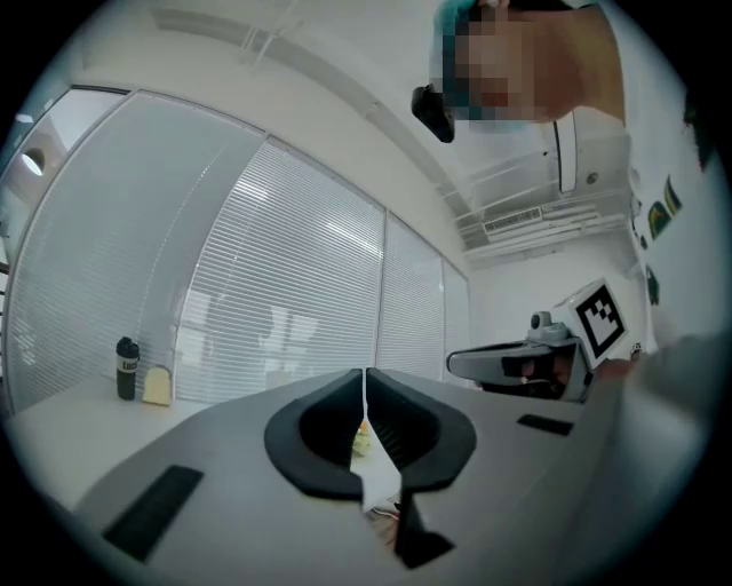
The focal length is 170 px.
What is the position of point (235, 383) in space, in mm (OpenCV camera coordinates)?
(-554, 404, 572)

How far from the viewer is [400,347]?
129.4cm

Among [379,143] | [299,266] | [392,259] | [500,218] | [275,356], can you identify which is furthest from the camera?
[500,218]

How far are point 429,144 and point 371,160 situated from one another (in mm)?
938

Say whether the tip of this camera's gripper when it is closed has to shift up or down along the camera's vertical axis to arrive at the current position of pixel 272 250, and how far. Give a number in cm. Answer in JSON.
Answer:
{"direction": "up", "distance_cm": 24.8}

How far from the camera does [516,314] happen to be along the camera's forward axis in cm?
233.8

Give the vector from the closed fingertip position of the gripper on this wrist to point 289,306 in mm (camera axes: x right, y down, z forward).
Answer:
(-382, 32, 699)

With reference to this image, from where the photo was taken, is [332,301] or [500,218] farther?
[500,218]

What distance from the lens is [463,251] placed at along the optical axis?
2955mm

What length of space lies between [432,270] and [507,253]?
208.4 centimetres

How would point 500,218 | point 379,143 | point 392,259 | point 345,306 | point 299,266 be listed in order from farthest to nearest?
1. point 500,218
2. point 379,143
3. point 392,259
4. point 345,306
5. point 299,266

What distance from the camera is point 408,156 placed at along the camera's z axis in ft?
6.74

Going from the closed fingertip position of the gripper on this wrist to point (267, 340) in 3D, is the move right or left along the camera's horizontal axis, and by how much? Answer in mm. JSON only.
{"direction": "left", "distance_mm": 457}

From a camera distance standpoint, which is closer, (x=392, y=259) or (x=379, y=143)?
(x=392, y=259)

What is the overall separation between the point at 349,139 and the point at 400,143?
1030mm

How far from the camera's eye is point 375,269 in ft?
4.09

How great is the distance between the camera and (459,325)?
7.407 ft

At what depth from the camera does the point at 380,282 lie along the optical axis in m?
1.26

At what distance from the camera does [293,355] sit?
2.534ft

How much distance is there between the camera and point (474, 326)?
270.2cm

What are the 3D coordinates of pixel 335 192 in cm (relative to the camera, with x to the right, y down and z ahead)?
(-21.3, -68.3, 112.0)

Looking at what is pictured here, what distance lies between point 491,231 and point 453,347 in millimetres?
1905

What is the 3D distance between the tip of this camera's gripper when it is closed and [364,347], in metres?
1.01

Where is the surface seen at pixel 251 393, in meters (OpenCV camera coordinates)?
(-0.504, 0.459, 0.607)

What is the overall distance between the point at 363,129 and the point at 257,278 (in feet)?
6.21

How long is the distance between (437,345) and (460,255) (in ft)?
5.88

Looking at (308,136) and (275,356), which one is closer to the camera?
(275,356)
